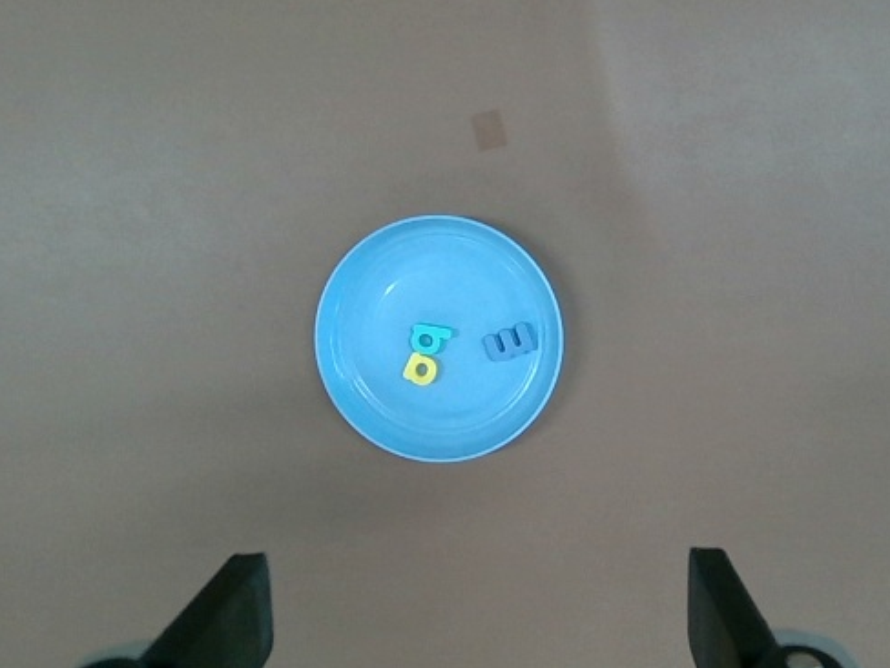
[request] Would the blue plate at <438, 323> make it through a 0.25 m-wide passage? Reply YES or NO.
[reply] YES
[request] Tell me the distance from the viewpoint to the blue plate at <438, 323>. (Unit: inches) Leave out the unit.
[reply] 23
